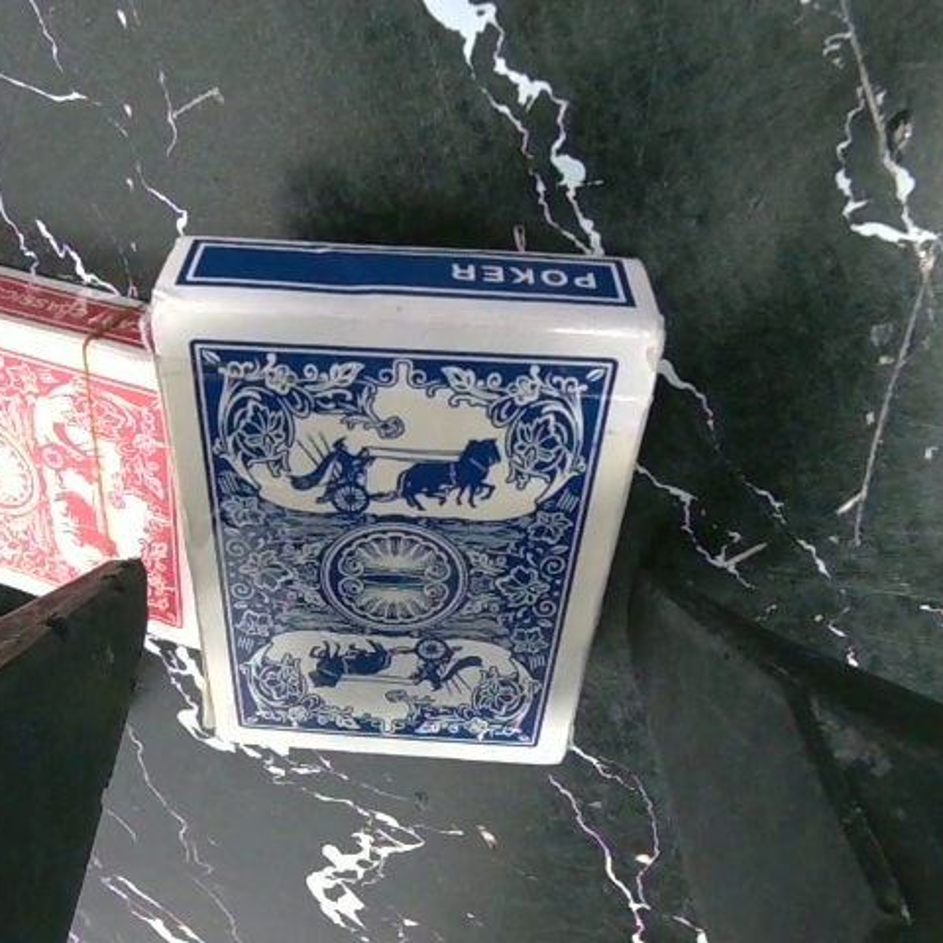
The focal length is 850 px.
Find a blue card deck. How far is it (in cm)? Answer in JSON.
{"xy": [403, 388], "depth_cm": 11.1}
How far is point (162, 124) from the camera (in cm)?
13.0
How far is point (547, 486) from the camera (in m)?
0.119
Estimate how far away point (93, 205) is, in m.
0.141
